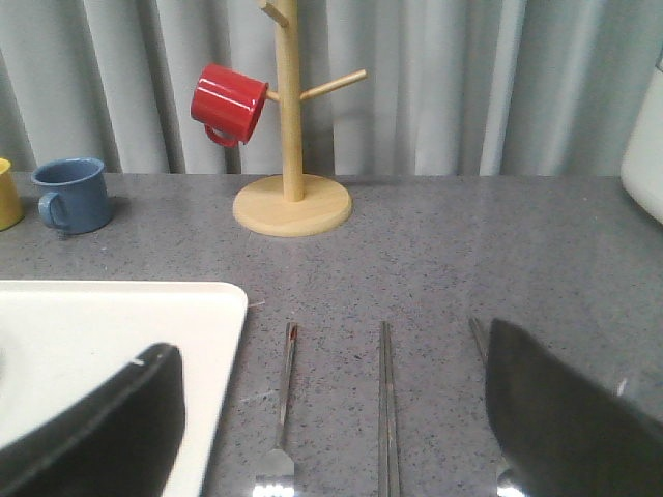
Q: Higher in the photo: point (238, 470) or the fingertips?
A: The fingertips
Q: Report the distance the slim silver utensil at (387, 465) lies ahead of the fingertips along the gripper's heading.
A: 16.7 centimetres
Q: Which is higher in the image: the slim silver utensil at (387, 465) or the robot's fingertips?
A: The robot's fingertips
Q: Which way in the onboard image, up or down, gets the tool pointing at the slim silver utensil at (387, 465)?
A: Down
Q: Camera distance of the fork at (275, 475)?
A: 33.3 centimetres
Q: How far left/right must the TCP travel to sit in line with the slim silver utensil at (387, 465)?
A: 3.5 centimetres to the right
